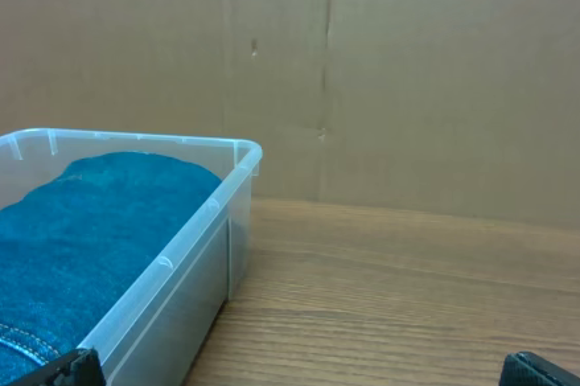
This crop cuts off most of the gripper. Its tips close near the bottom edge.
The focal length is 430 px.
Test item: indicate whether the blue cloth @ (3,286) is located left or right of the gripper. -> left
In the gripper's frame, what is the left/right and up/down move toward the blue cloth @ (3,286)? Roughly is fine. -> 0.16 meters to the left, 0.06 meters down
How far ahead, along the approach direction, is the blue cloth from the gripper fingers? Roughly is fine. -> 0.12 meters
